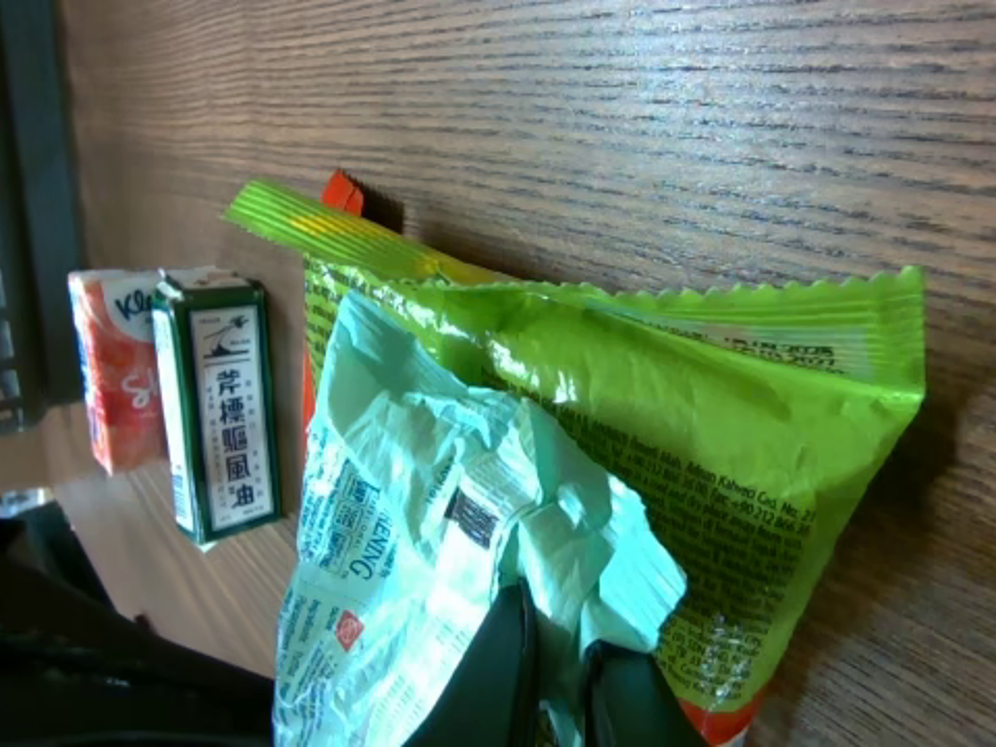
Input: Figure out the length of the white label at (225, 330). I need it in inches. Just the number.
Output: 3.2
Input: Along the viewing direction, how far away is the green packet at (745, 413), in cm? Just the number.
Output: 9.1
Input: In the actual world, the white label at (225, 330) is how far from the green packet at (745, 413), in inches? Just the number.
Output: 8.2
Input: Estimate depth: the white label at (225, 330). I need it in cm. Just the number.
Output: 23.9
